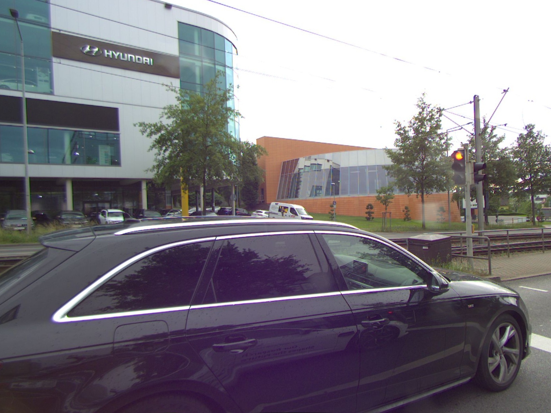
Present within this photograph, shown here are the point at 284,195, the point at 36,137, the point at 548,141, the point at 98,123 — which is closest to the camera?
the point at 36,137

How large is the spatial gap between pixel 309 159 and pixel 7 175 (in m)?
40.3

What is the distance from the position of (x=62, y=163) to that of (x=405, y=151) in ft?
108

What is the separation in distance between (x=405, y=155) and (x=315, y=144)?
3647 centimetres

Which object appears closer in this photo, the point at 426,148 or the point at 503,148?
the point at 426,148

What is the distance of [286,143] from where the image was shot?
66.3 metres

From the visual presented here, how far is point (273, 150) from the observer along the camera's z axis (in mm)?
64618

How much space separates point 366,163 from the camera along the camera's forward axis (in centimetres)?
5435

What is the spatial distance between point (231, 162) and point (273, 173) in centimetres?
3732

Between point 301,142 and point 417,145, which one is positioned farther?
point 301,142

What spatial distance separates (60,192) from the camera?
37.7 meters

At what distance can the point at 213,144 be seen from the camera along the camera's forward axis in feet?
75.7

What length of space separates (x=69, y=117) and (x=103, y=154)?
3.76 m

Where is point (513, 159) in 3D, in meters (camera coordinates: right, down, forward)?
(33.92, -6.44, 46.33)

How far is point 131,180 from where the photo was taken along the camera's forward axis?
1617 inches

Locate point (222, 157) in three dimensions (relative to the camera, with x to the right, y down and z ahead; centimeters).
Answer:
(-350, -312, 2281)

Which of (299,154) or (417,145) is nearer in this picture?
(417,145)

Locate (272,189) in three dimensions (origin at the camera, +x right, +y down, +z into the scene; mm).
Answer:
(-428, -3016, 64233)

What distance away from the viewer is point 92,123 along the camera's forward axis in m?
30.9

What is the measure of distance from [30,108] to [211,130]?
17260mm

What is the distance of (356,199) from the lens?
5270 centimetres

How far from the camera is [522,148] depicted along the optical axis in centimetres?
4645

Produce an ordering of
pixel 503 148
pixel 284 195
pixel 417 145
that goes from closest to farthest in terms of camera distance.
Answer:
pixel 417 145 → pixel 503 148 → pixel 284 195
